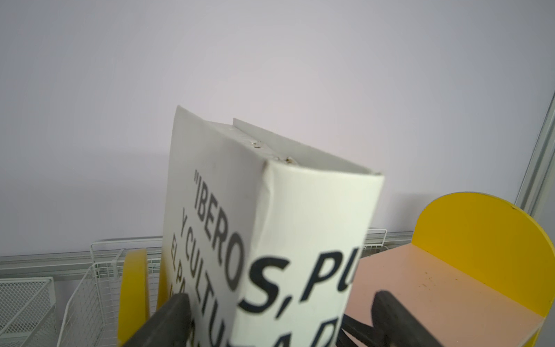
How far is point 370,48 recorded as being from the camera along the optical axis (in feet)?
1.426

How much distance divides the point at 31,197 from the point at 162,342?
0.458m

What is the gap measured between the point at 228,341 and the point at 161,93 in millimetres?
393

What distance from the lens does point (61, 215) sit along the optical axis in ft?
1.261

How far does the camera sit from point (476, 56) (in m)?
0.486

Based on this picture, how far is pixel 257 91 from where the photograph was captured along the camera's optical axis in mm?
410

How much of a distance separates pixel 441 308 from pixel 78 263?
22.15 inches

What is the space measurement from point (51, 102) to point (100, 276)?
269mm

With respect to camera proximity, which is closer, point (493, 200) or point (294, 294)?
point (294, 294)

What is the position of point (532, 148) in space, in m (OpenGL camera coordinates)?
(0.646, 0.059, -0.593)

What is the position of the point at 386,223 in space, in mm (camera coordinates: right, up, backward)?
(258, -109, -552)

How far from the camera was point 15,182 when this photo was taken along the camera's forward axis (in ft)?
1.169

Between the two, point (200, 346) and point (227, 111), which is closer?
point (200, 346)

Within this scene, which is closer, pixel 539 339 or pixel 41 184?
pixel 41 184

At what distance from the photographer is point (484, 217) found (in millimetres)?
383

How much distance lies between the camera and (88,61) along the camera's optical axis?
13.45 inches

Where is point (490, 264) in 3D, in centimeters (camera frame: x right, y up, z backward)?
(34.3, -13.6, -37.7)

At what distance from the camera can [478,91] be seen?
511 mm

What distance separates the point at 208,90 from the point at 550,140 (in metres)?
0.799

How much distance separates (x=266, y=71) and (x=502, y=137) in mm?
587

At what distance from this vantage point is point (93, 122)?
0.362 metres

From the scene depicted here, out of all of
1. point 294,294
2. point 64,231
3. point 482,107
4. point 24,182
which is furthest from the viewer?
point 482,107

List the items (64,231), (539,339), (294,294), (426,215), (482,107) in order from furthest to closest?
(539,339) > (482,107) > (426,215) > (64,231) > (294,294)
